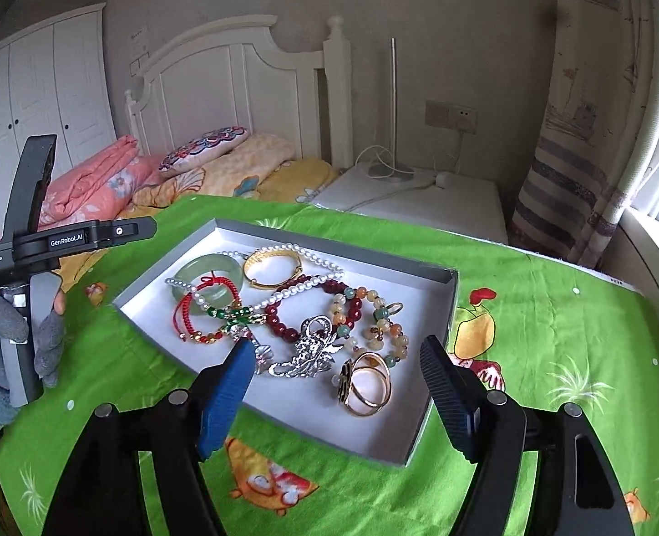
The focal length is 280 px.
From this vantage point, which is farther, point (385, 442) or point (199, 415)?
point (385, 442)

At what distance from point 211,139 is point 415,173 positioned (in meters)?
0.725

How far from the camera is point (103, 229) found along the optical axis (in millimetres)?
150

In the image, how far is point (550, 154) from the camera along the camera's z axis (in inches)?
18.09

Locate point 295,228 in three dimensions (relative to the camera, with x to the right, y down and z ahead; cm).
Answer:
(-4.4, -5.1, 35.4)

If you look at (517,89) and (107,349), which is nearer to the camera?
(107,349)

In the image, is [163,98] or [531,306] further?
[163,98]

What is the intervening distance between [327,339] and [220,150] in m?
0.911

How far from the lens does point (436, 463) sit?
134 millimetres

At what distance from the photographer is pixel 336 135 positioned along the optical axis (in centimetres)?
93.4

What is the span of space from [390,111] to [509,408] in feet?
3.043

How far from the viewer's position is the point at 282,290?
0.807ft

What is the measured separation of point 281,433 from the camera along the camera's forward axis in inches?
6.35

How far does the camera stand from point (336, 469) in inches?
5.52

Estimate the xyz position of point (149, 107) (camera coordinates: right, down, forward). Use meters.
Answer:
(-1.091, -0.960, 1.222)

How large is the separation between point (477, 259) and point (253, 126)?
1091 mm

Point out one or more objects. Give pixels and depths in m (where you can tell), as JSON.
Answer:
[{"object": "green cloth", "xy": [541, 316], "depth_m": 0.211}, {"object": "silver brooch", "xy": [310, 353], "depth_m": 0.197}, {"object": "gold bangle", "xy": [273, 269]}]

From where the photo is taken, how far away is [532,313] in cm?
21.7
